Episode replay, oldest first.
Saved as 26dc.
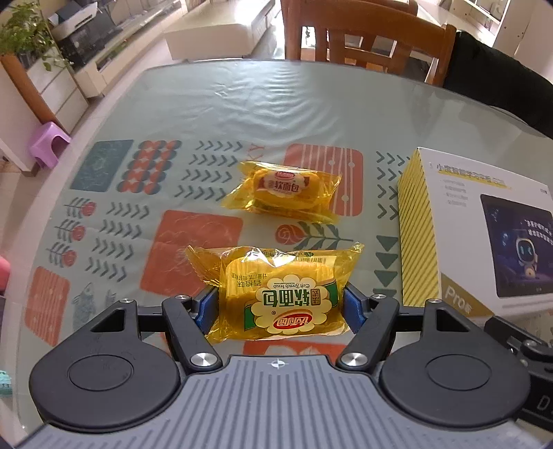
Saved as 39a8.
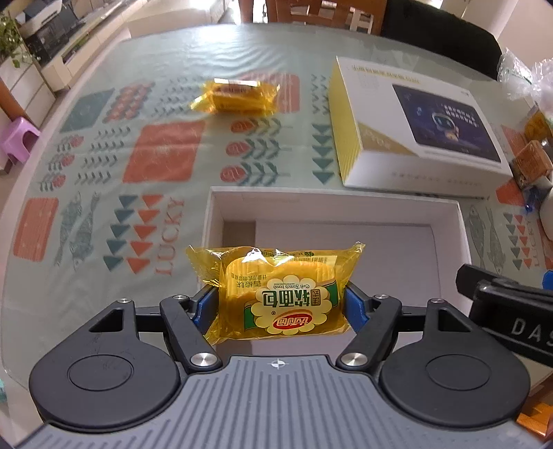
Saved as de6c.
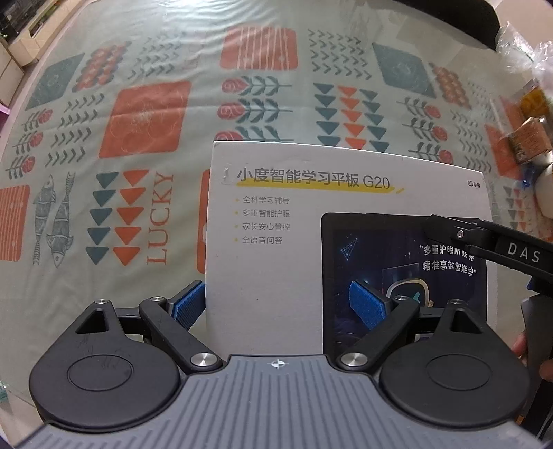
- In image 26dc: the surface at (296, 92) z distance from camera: 0.378 metres
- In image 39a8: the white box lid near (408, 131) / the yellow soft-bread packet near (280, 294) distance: 0.234 metres
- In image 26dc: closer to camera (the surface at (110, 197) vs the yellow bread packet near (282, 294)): The yellow bread packet near (282, 294)
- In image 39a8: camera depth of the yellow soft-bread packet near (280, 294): 0.122 metres
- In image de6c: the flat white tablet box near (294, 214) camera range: 0.153 metres
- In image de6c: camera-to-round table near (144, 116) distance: 0.245 metres
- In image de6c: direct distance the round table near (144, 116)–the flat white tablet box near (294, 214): 0.219 metres
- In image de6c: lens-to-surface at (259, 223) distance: 0.150 metres
